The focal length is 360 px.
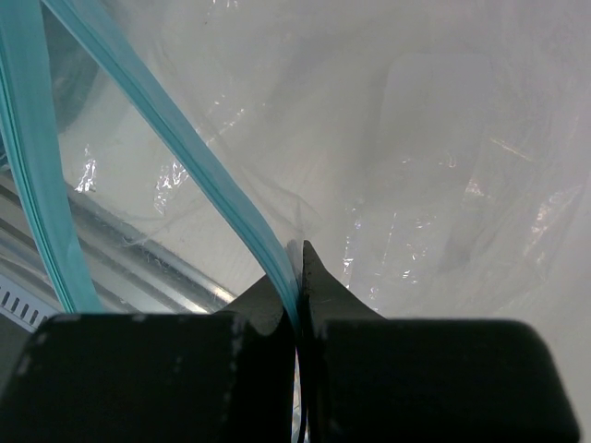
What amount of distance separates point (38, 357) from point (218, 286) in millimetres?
304

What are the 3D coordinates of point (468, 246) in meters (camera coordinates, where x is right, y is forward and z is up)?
(0.144, 0.288, -0.023)

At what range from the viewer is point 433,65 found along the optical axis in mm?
274

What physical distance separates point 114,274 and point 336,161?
0.234m

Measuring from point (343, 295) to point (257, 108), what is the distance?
0.764 ft

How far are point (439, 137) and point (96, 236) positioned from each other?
320mm

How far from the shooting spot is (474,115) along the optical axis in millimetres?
276

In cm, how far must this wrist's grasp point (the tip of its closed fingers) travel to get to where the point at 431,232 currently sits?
18.1

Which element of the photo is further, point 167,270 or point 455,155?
point 167,270

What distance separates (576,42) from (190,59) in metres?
0.303

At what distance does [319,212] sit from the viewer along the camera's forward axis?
30.3 cm

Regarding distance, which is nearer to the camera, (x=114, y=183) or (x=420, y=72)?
(x=420, y=72)

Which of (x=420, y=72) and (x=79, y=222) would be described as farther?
(x=79, y=222)

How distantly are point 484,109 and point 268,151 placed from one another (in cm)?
17.6

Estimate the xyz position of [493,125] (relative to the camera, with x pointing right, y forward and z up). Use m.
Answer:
(0.158, 0.274, 0.074)

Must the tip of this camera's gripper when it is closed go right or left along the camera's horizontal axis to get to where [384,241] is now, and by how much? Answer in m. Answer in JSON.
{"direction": "right", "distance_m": 0.077}

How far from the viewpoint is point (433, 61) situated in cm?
27.3

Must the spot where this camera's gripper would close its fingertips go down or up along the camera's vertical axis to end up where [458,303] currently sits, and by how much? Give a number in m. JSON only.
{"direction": "down", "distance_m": 0.054}

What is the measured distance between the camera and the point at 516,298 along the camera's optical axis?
0.939 ft

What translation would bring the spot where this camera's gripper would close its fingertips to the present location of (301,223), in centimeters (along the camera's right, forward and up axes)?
(0.8, 15.7, 1.3)

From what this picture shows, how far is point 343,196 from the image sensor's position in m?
0.300

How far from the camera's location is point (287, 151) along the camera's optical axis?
0.300 meters

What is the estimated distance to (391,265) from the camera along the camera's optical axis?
11.59 inches

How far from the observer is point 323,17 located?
0.279m

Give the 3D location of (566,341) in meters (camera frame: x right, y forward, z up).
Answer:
(0.233, 0.292, -0.105)
